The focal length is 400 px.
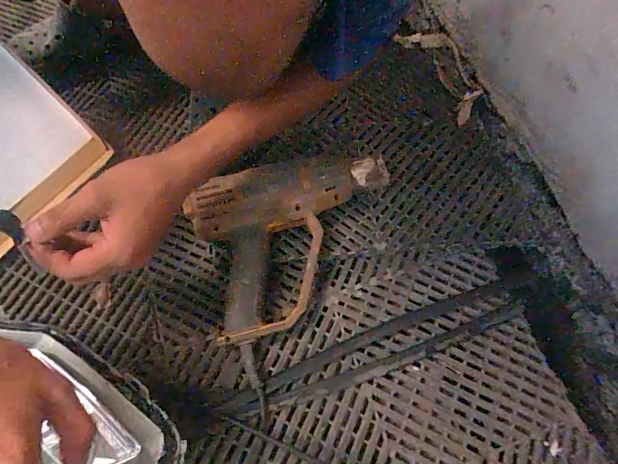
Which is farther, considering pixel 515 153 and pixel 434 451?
pixel 515 153

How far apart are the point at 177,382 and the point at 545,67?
1.777 ft

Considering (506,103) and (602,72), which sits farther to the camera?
(506,103)

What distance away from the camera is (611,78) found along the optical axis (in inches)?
15.50

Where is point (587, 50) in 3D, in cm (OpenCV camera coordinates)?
(27.3, -17.9, 41.5)

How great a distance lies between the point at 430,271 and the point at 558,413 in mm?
184

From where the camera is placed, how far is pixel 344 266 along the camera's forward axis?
48.1 centimetres

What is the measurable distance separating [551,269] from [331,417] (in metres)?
0.343

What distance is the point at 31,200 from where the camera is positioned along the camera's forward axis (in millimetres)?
493

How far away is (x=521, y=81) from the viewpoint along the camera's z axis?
50.8cm

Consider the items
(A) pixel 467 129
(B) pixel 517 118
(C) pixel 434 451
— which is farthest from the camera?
(A) pixel 467 129

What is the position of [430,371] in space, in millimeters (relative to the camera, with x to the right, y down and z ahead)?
(126, 147, 431)

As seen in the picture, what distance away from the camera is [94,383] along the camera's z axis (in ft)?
1.082

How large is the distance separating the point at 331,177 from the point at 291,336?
18.4cm

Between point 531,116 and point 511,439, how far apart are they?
0.360m

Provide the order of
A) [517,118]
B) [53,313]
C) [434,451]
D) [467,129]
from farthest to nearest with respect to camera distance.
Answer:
1. [467,129]
2. [517,118]
3. [53,313]
4. [434,451]

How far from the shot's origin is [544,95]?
1.562 feet

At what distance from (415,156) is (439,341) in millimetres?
242

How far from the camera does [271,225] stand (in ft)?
1.462

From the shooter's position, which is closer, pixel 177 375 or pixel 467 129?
pixel 177 375

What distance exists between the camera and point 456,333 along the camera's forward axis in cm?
45.0

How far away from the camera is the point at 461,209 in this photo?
51.1 centimetres

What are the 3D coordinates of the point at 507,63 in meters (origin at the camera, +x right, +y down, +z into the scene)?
(0.250, -0.214, 0.526)
